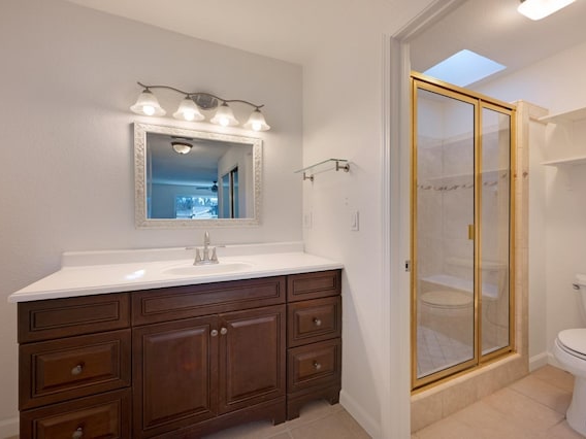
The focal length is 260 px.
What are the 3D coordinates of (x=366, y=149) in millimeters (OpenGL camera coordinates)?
(408, 385, -1457)

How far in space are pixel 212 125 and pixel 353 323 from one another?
64.3 inches

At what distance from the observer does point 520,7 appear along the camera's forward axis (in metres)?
1.42

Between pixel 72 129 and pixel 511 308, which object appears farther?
pixel 511 308

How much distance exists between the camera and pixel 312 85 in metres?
2.03

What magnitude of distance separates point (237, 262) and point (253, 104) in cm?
118

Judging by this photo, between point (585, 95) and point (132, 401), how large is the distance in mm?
3321

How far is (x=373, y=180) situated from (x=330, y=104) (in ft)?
2.37

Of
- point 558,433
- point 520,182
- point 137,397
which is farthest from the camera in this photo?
point 520,182

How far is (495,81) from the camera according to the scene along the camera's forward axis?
7.67 ft

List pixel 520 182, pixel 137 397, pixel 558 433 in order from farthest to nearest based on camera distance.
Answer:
pixel 520 182
pixel 558 433
pixel 137 397

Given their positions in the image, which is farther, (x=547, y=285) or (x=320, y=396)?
(x=547, y=285)

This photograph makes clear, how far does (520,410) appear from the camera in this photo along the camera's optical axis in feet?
5.18

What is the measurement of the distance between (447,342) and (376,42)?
2020mm

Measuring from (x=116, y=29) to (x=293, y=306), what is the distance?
6.62 feet

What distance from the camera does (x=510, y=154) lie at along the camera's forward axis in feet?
6.50

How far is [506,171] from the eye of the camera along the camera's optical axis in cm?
201

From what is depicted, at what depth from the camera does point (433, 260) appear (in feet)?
6.71

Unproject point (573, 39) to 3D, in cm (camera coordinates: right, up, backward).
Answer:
(192, 124, -182)

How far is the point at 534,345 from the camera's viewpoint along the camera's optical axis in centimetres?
201

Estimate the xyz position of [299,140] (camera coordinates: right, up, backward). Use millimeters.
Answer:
(55, 650, -2166)

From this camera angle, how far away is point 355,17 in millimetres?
1504

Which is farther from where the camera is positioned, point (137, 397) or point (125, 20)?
point (125, 20)
